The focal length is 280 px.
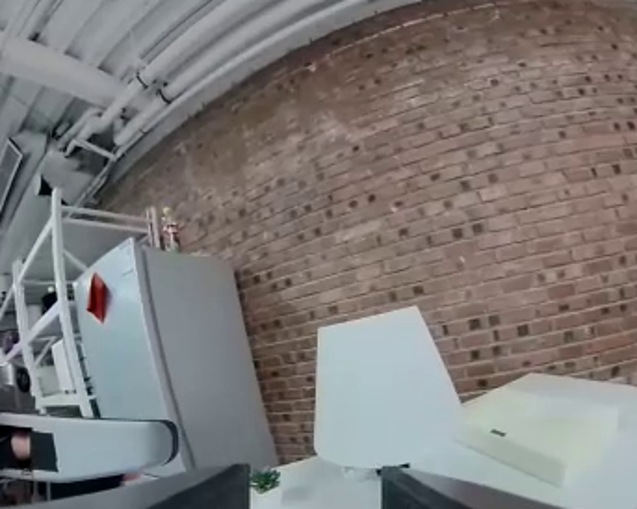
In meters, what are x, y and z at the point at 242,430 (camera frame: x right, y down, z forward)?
(-0.325, 0.725, 0.993)

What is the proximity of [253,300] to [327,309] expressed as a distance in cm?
39.6

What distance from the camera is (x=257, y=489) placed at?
1.420 ft

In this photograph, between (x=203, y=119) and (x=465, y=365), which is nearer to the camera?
(x=465, y=365)

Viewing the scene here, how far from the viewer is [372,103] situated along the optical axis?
1.256m

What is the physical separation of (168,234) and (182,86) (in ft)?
3.101

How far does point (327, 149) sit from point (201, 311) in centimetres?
89.9

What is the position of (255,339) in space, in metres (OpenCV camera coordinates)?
(-0.316, 0.411, 1.321)

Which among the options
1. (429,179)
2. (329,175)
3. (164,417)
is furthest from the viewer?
(329,175)

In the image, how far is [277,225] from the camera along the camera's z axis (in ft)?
4.435

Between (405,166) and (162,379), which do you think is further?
(405,166)

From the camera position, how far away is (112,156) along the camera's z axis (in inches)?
67.78

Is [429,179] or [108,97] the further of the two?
[108,97]

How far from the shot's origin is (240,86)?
158.4cm

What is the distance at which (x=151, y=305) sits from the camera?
0.833 metres

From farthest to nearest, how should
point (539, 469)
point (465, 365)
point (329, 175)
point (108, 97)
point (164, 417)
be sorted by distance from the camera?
point (108, 97) → point (329, 175) → point (465, 365) → point (164, 417) → point (539, 469)

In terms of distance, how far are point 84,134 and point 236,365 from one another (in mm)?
1797

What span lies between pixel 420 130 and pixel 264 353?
123.0cm

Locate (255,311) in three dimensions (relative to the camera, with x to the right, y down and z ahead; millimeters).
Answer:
(-313, 272, 1340)

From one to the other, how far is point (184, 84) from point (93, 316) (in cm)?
129.2

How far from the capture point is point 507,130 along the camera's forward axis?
40.20 inches

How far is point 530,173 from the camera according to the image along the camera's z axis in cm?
96.9

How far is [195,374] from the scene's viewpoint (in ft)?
2.937
